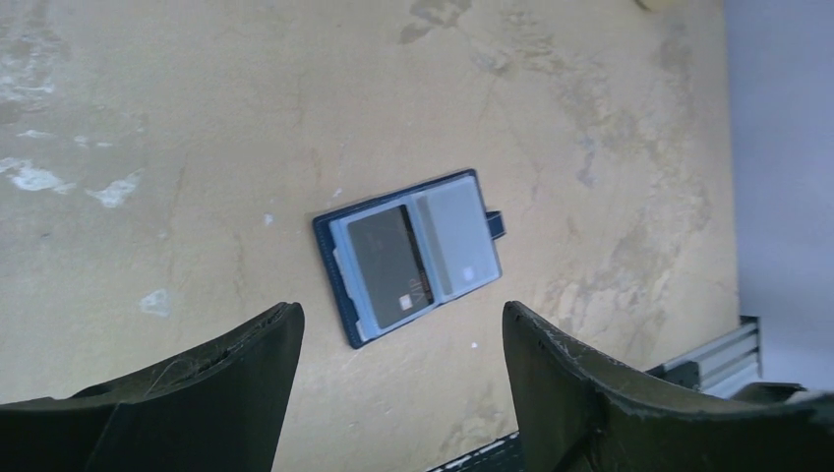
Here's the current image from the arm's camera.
lateral gap from the fingertips to the dark VIP card (centimeters; use signs: + is right): -2
fingers to the dark VIP card forward along the gripper's axis (centimeters): 14
